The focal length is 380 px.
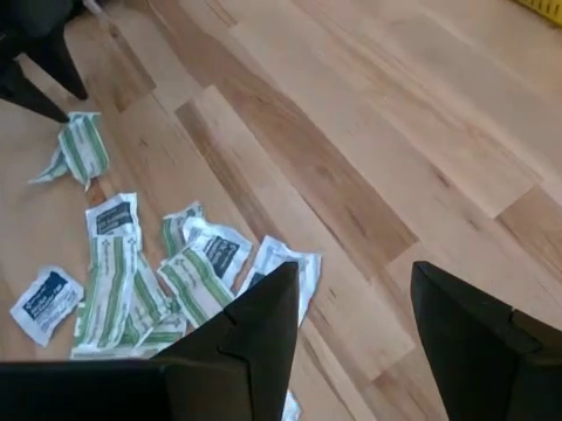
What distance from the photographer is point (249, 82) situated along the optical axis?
0.341 meters

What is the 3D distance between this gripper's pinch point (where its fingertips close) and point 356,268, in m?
0.144

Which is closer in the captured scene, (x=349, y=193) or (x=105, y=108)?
(x=349, y=193)

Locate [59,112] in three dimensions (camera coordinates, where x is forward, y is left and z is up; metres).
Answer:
(0.376, 0.205, 0.091)

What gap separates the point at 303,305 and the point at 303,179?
93 millimetres

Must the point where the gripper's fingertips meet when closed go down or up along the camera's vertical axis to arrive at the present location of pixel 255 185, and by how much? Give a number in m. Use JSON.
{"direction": "up", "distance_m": 0.038}

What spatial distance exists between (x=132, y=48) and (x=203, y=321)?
11.85 inches

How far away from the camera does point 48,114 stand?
1.216ft

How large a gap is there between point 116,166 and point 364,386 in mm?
273

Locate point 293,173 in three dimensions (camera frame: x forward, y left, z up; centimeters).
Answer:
(29.1, -1.0, 2.8)

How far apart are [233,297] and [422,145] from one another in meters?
0.171

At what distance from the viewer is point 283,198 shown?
11.23 inches

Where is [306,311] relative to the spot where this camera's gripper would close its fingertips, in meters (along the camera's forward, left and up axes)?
(0.139, 0.006, -0.047)

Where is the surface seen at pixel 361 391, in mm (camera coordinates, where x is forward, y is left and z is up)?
(218, -47, -106)

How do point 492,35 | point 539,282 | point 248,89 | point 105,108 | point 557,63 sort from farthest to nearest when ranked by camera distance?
point 105,108 > point 248,89 > point 492,35 > point 557,63 > point 539,282

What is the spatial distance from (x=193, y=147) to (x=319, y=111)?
0.363ft

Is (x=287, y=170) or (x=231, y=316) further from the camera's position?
(x=287, y=170)

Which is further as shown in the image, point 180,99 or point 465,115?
point 180,99

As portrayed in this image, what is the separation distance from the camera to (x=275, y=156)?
0.302m

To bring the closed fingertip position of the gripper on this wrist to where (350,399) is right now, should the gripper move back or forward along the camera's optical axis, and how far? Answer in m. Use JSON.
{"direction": "forward", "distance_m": 0.111}

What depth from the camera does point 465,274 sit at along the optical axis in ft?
0.731

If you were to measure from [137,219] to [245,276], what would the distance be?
110 mm

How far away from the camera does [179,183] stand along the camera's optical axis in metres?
0.322

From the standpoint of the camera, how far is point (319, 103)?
30.9 centimetres

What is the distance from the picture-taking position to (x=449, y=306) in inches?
3.03

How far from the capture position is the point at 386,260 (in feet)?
0.795

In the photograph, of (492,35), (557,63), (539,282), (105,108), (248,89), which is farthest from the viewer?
(105,108)
